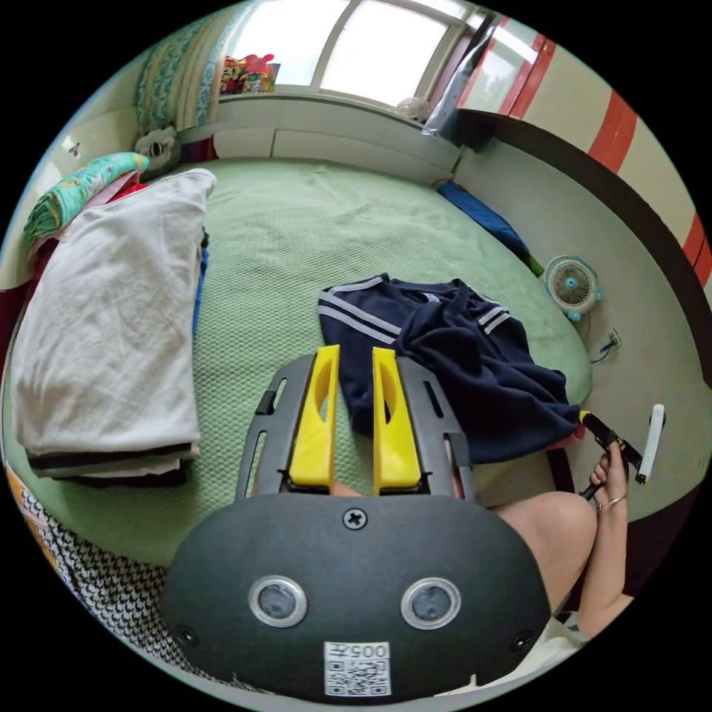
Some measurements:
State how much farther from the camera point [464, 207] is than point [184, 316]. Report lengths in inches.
31.7

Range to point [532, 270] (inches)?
33.1

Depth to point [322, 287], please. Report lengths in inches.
12.9

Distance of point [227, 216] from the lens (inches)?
14.3

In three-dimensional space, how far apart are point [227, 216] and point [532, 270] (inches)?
53.5

